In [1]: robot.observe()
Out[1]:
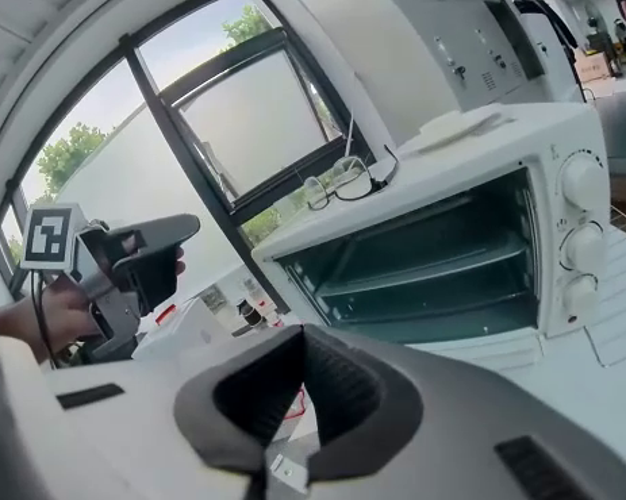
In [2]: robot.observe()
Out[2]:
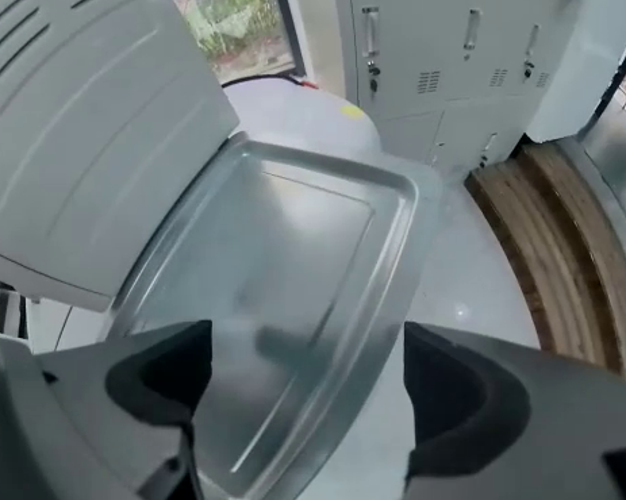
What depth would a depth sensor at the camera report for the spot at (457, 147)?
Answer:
About 25.3 inches.
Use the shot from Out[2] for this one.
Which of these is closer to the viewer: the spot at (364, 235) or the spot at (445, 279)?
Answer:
The spot at (364, 235), I think.
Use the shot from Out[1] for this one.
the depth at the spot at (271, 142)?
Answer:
It's roughly 47.1 inches from the lens.
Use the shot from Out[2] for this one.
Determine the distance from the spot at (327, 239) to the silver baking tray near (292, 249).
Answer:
My estimate is 1.1 inches.
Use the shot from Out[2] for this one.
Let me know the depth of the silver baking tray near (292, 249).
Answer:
It's 6.2 inches away.
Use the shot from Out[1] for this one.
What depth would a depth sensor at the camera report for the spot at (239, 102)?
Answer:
That's 39.8 inches.
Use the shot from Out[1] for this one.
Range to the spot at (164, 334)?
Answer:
The camera is 24.8 inches from the spot at (164, 334).
